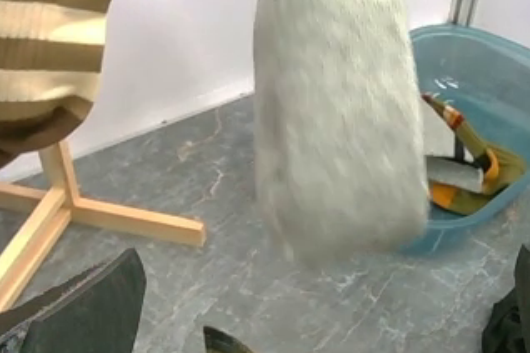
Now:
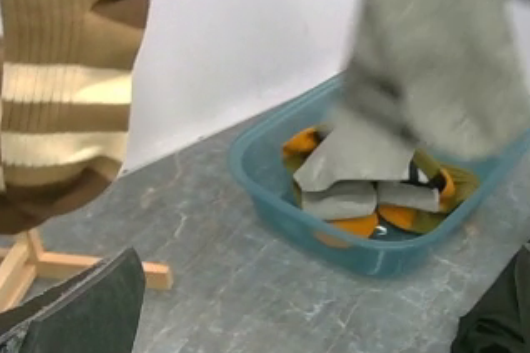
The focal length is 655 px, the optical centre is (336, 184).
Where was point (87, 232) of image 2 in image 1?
[123, 181]
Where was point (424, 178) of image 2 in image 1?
[469, 157]
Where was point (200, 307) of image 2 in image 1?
[232, 267]
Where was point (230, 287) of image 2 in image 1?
[263, 250]
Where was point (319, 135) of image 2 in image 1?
hidden
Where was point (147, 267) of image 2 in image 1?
[181, 222]
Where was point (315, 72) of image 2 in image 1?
hidden
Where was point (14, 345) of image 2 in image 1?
on the gripper
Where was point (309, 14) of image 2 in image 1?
out of view
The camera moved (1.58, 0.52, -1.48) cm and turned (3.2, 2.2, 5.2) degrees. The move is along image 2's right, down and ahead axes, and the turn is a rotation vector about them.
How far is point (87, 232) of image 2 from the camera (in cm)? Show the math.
Match in image 1: (123, 181)
Lens distortion: small
Without the rotation = (123, 181) rotated by (-3.2, -2.2, -5.2) degrees = (97, 239)
Shift in x = 97 - 87 = 10 px
Pixels from centre = 97 - 336 = -239 px
Depth = (focal length · move right - pixels from centre · move ahead) / shift = (655 · 1.58 - (-239) · (-1.48)) / 10 = (1034.9 - 353.72) / 10 = 681.18 / 10 = 68.1 cm
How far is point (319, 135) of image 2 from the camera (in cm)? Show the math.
Match in image 1: hidden, so can't triangulate
Depth by eye ≈ 74.4 cm
